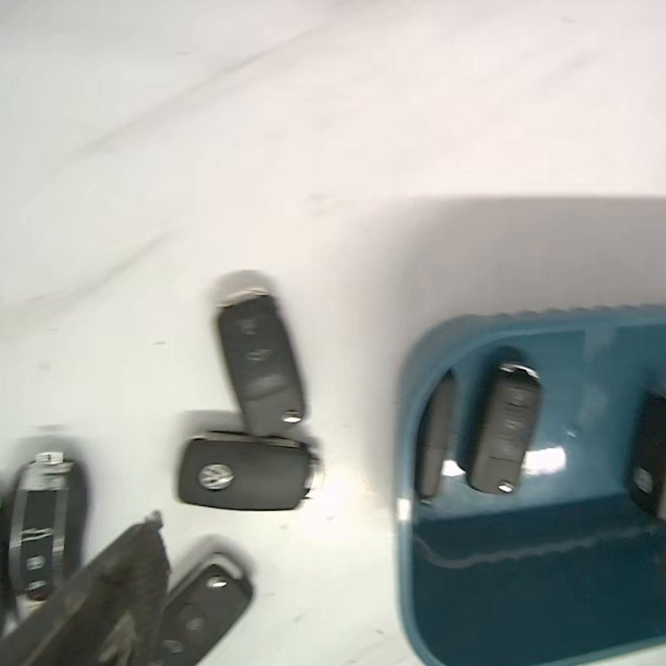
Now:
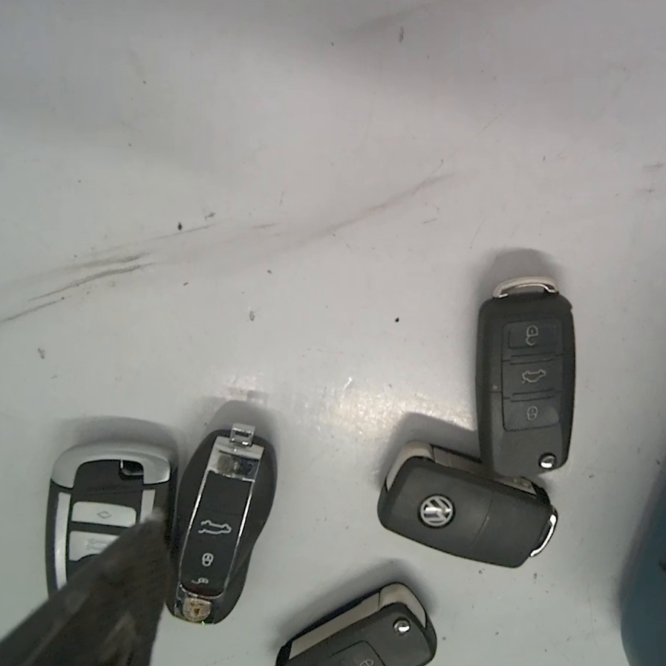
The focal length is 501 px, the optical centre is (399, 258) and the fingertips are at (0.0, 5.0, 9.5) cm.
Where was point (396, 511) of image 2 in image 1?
[186, 485]
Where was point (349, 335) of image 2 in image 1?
[124, 363]
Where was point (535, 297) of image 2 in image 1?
[250, 300]
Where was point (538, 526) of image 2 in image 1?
[301, 468]
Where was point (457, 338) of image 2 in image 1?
[207, 346]
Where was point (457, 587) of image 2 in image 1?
[269, 545]
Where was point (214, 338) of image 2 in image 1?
[17, 391]
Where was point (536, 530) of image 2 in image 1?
[300, 471]
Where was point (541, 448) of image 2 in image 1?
[283, 407]
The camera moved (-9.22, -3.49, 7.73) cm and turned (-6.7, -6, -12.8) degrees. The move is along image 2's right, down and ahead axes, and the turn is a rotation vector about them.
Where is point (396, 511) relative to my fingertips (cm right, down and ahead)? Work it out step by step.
Match in image 1: (186, 485)
Lens distortion: small
Corrected for the turn = (186, 485) rotated by (6.7, 6, 12.8) degrees = (217, 368)
Shift in x = 217 - 396 = -179 px
Pixels from centre = 217 - 399 = -182 px
Depth = (focal length * move right - pixels from centre * move ahead) / shift = (501 * (-9.22) - (-182) * 7.73) / (-179) = (-4619.22 - (-1406.86)) / (-179) = -3212.36 / (-179) = 17.9 cm
Right of the camera ~ -0.1 cm
Down from the camera ~ 8.5 cm
Offset = (right, down, depth) - fingertips = (-0.1, 8.5, 17.9) - (0.0, 5.0, 9.5) = (-0.1, 3.5, 8.4) cm
Between the fingers? no
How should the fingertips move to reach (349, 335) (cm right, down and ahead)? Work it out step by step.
Match in image 1: (124, 363)
Lens distortion: small
Corrected for the turn = (124, 363) rotated by (6.7, 6, 12.8) degrees = (182, 246)
Shift in x = 182 - 349 = -167 px
Pixels from centre = 182 - 399 = -217 px
Depth = (focal length * move right - pixels from centre * move ahead) / shift = (501 * (-9.22) - (-217) * 7.73) / (-167) = (-4619.22 - (-1677.41)) / (-167) = -2941.81 / (-167) = 17.6 cm
Right of the camera = (x - centre x) * depth / focal length = (349 - 399) * 17.6 / 501 = -1.8 cm
Down from the camera = (y - centre y) * depth / focal length = (335 - 258) * 17.6 / 501 = 2.7 cm
Offset = (right, down, depth) - fingertips = (-1.8, 2.7, 17.6) - (0.0, 5.0, 9.5) = (-1.8, -2.3, 8.1) cm
Between the fingers? no
